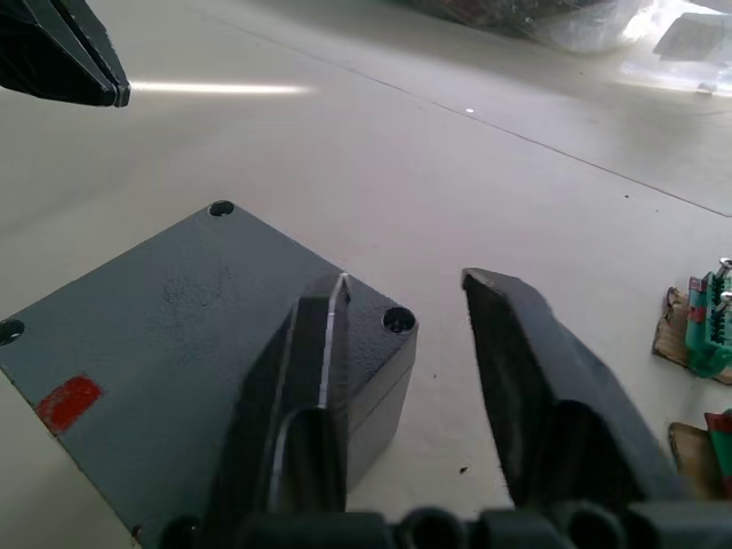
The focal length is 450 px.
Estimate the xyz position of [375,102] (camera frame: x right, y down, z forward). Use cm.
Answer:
(0.7, -12.3, 32.3)

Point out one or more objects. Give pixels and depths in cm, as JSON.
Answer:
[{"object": "grey box", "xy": [376, 403], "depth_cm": 11.1}]

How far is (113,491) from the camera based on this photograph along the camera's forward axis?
8.5cm

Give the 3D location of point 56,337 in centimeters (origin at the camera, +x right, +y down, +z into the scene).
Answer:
(-7.4, 1.6, 10.6)

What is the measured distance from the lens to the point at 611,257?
21.1 centimetres

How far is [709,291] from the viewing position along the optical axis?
177mm

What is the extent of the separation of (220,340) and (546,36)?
16.24 inches

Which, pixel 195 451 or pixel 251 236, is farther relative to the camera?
pixel 251 236

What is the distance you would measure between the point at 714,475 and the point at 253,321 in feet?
0.476

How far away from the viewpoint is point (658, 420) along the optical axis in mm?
153

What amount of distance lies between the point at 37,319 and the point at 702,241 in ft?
0.900

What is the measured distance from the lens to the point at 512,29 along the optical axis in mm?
413

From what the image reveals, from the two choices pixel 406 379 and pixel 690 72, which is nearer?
pixel 406 379

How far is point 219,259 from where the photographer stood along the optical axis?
4.98 inches

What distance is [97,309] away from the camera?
11.2cm

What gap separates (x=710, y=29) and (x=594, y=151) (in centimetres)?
12.8

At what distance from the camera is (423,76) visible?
356mm

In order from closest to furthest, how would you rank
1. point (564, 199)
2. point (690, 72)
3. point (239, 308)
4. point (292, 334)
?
point (292, 334)
point (239, 308)
point (564, 199)
point (690, 72)
